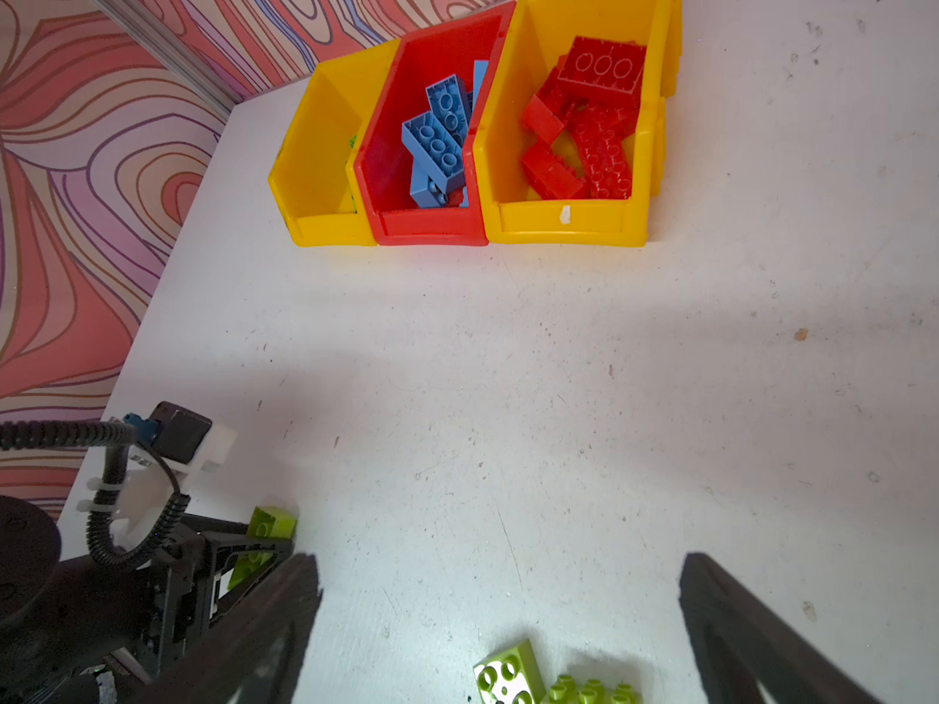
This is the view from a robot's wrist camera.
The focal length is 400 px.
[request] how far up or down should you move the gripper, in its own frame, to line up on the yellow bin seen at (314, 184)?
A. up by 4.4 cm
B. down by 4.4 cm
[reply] A
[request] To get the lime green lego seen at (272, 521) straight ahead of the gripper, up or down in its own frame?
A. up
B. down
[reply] B
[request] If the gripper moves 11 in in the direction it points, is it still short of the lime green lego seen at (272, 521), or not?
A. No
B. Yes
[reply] A
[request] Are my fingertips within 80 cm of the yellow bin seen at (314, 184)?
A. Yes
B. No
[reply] A
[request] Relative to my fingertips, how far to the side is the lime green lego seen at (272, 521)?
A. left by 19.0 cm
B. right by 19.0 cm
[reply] A
